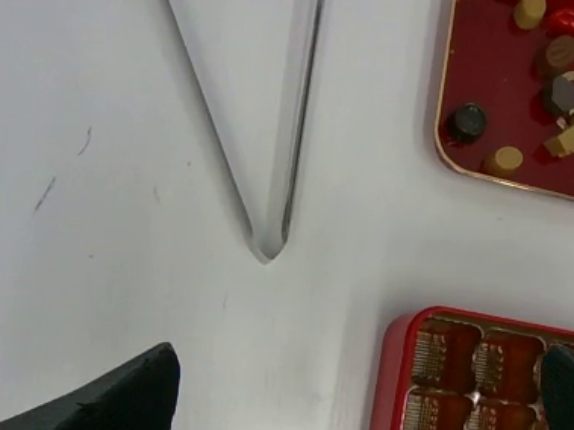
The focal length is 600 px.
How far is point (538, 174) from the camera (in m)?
0.442
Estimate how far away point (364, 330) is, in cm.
39.8
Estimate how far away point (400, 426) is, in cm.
34.1
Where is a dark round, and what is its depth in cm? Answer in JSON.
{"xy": [467, 124], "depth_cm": 41.7}
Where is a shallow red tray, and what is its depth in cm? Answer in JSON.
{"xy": [489, 71], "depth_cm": 44.5}
